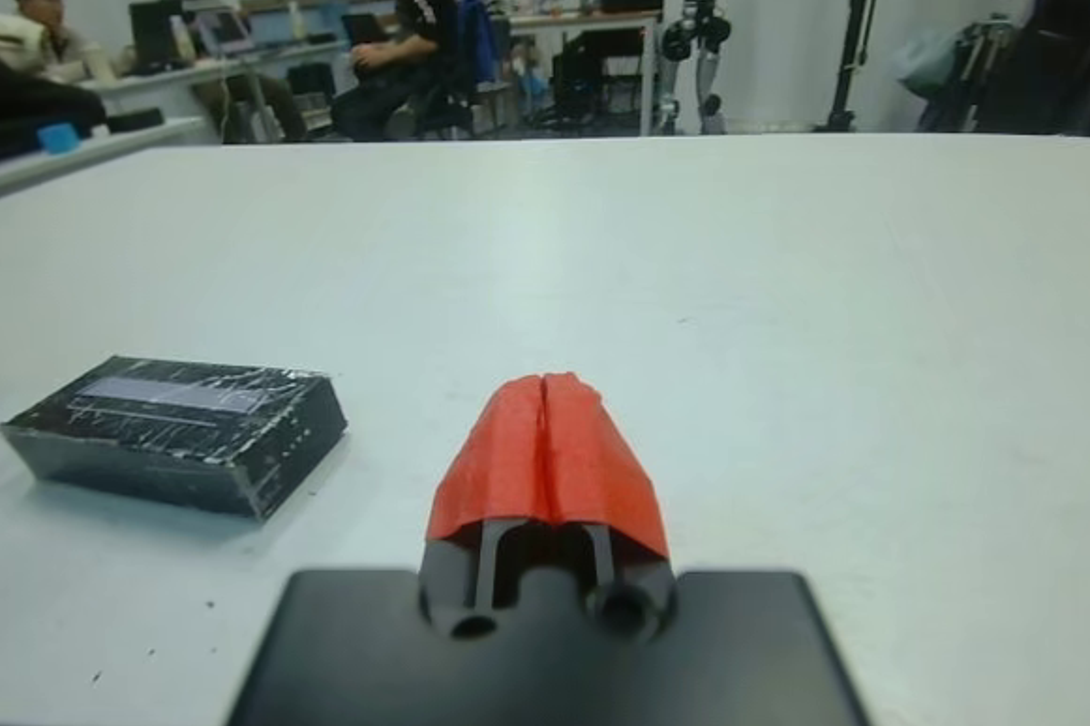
### How much length does the lid have? Measure in cm.
12.4 centimeters.

### Compute the depth of the lid in camera coordinates. Measure in cm.
19.7 centimeters.

